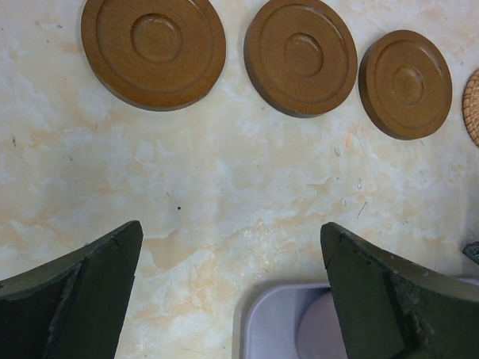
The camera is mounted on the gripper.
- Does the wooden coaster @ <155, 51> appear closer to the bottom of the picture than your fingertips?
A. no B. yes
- A
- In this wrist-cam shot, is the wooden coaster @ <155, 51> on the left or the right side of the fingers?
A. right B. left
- B
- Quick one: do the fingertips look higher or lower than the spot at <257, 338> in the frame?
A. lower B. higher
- B
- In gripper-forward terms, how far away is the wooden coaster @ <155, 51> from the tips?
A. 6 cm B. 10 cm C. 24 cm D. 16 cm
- D
